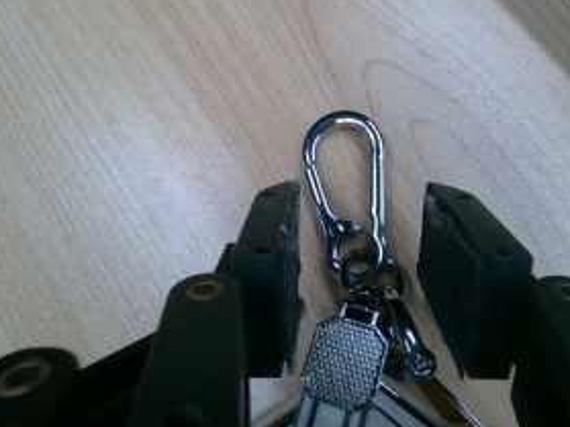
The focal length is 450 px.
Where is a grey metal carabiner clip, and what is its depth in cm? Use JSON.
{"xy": [342, 229], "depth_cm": 11.7}
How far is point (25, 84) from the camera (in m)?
0.133
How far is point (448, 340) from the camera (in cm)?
8.3
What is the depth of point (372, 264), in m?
0.116
